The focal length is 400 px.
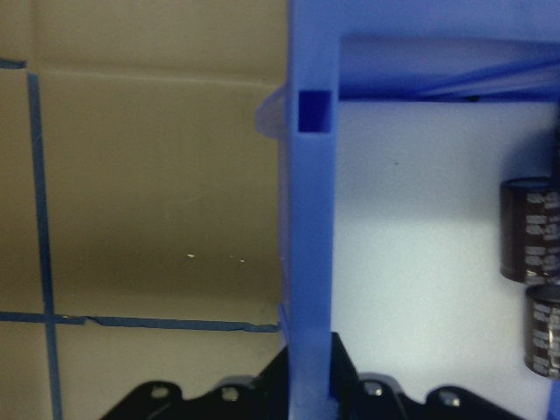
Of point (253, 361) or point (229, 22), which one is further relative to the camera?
point (253, 361)

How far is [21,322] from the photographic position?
398 mm

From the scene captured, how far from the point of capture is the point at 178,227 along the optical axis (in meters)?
0.386

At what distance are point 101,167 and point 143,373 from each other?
8.32 inches

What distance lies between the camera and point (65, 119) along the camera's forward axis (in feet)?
1.192

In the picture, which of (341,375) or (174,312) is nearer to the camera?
(341,375)

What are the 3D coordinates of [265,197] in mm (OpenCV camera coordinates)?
(-17, -11, 383)

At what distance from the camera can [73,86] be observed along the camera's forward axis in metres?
0.358

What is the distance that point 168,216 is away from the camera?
0.384 m

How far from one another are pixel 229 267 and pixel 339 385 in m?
0.275

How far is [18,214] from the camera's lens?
0.378 meters

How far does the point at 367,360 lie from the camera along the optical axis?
254 millimetres

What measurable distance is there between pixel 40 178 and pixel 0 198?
0.043 metres

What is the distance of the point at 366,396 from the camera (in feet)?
0.365

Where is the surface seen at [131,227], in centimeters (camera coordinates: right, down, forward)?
(-14.4, 1.8, 38.4)

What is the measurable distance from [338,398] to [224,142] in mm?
279

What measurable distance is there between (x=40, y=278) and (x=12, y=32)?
0.224 meters

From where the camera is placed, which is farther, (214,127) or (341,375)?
(214,127)

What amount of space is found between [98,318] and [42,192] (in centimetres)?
13.4

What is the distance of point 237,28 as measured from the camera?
1.162ft

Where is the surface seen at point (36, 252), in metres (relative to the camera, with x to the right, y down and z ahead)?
(-0.236, 0.041, 0.385)
